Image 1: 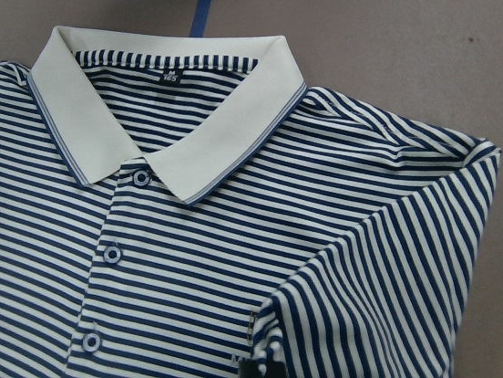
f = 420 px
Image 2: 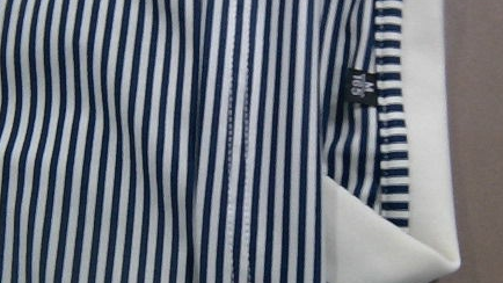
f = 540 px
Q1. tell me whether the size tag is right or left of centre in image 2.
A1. right

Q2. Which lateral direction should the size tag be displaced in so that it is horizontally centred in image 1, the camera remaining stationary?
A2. right

